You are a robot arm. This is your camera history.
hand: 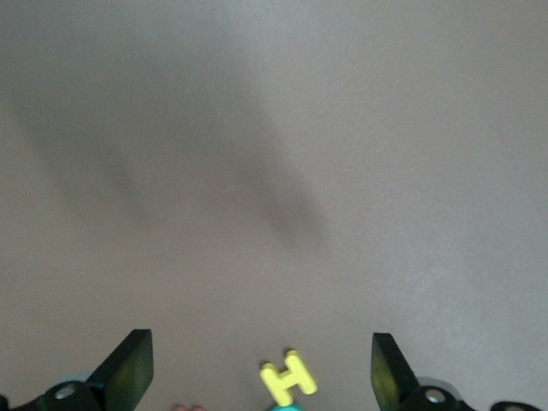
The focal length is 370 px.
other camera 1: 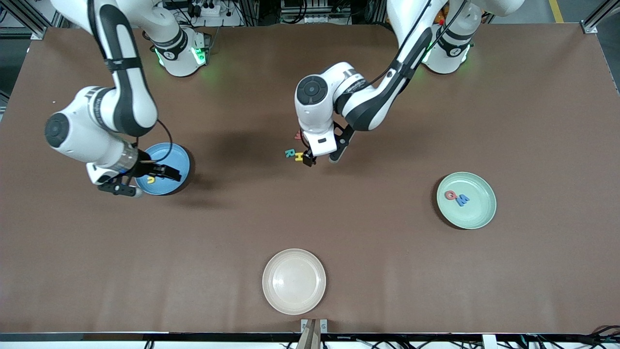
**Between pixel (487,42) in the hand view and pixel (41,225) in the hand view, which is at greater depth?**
pixel (41,225) in the hand view

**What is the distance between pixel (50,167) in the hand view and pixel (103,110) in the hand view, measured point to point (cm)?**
5.7

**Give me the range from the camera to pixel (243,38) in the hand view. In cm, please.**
24.7

